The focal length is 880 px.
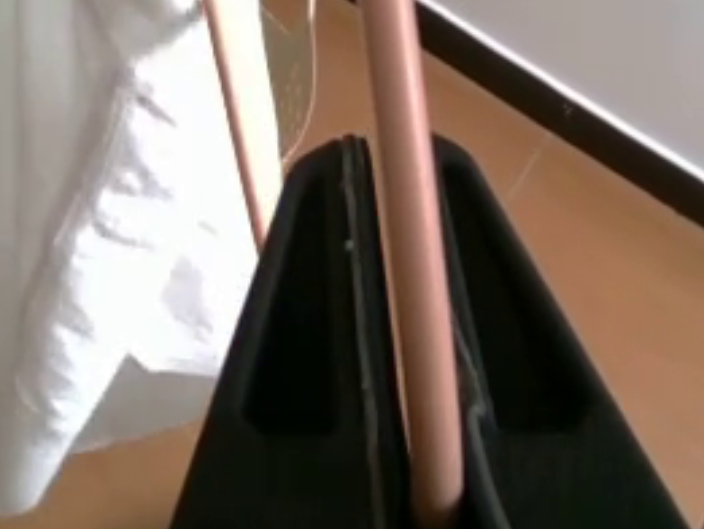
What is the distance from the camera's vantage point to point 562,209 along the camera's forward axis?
1.472 m

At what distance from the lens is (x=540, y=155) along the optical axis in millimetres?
1515

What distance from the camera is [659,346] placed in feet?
4.510

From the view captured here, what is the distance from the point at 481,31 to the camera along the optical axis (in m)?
1.448

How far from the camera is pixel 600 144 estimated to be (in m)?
1.491

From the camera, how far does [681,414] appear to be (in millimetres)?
1321

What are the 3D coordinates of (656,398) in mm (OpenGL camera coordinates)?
(450, -195, -1327)

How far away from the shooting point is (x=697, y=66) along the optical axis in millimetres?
1289

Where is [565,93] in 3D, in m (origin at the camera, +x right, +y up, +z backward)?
(0.352, 0.286, -1.449)

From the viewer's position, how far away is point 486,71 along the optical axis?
1496mm

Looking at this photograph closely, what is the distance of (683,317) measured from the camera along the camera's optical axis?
1.409 meters
